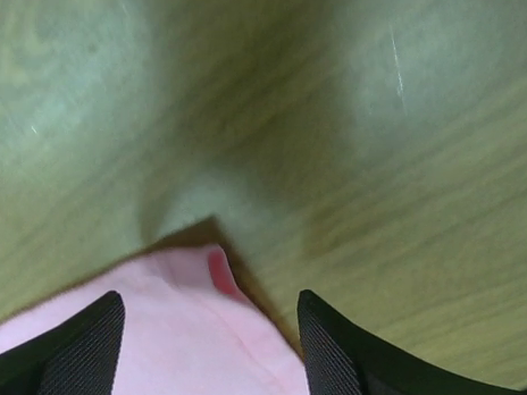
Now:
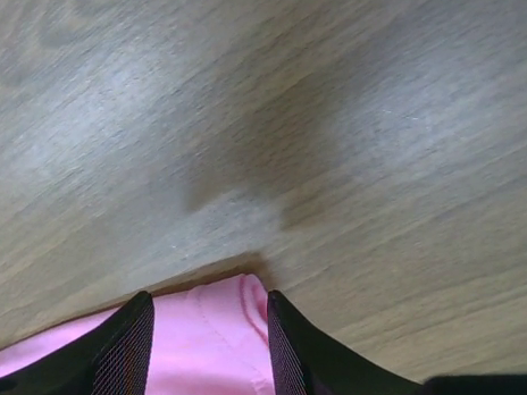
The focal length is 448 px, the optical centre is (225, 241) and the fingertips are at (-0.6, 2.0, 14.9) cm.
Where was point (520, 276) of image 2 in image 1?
[516, 289]
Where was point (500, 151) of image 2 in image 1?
[489, 174]
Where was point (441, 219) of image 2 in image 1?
[431, 243]
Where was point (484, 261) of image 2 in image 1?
[478, 278]
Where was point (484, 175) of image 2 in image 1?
[474, 198]
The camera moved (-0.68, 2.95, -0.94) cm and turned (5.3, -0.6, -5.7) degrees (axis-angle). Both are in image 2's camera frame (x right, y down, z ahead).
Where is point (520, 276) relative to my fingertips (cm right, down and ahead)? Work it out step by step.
In image 1: (516, 289)
Lens distortion: small
With the camera's turn undone = (516, 289) rotated by (-5.3, 0.6, 5.7) degrees = (519, 362)
Parallax in y = 362 − 276 = 86 px
Pixels from centre = 362 − 241 = 121 px
Depth = (focal length × move down − pixels from centre × move ahead) / parallax = (448 × 2.95 − 121 × (-0.94)) / 86 = (1321.6 − (-113.74)) / 86 = 1435.34 / 86 = 16.7 cm
Right of the camera ≈ 11.2 cm
Down from the camera ≈ 1.3 cm
Offset = (right, down, depth) − fingertips = (11.2, 1.3, 16.7) − (-0.6, 2.0, 14.9) = (11.8, -0.7, 1.8) cm
Between the fingers? no
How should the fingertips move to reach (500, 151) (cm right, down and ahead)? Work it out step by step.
In image 1: (489, 174)
Lens distortion: small
With the camera's turn undone = (489, 174) rotated by (-5.3, 0.6, 5.7) degrees = (497, 242)
Parallax in y = 242 − 151 = 91 px
Pixels from centre = 242 − 241 = 1 px
Depth = (focal length × move down − pixels from centre × move ahead) / parallax = (448 × 2.95 − 1 × (-0.94)) / 91 = (1321.6 − (-0.94)) / 91 = 1322.54 / 91 = 14.5 cm
Right of the camera = (x − centre x) × depth / focal length = (500 − 225) × 14.5 / 448 = 8.9 cm
Down from the camera = (y − centre y) × depth / focal length = (151 − 241) × 14.5 / 448 = -2.9 cm
Offset = (right, down, depth) − fingertips = (8.9, -2.9, 14.5) − (-0.6, 2.0, 14.9) = (9.5, -4.9, -0.4) cm
Between the fingers? no
